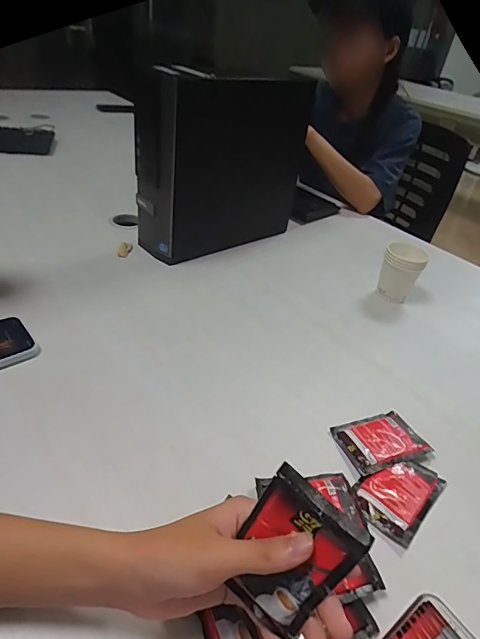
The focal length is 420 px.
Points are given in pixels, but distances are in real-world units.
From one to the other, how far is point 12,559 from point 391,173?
1044 millimetres

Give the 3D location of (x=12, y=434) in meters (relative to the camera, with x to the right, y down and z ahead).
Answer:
(-0.260, 0.131, 0.482)

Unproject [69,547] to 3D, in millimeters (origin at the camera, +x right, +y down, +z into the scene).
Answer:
(-115, 154, 284)

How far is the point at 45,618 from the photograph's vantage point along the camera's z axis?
30.9 cm

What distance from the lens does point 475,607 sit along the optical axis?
0.360m

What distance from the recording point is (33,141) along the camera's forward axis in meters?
0.963

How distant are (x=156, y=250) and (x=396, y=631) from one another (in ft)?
2.019

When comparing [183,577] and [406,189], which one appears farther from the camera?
[406,189]

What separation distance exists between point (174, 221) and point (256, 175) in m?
0.215

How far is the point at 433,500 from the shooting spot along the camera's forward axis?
0.430 m

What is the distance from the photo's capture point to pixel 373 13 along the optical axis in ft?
2.976

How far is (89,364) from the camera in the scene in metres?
0.539

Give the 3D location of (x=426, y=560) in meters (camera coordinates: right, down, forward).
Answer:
(0.171, 0.221, 0.385)

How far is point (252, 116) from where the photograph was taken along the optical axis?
2.355ft

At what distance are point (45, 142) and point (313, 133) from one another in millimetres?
628

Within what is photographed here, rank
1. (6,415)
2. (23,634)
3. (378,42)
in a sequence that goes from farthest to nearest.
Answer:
(378,42)
(6,415)
(23,634)

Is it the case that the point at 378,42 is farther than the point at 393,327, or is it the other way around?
the point at 378,42

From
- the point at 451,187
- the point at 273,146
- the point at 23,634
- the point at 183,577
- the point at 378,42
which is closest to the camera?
the point at 183,577

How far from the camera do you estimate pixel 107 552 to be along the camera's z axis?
0.281m

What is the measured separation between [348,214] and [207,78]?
1.821ft

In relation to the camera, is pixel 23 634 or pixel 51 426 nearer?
pixel 23 634

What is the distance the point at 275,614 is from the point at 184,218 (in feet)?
1.894

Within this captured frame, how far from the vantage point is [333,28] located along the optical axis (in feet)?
3.168
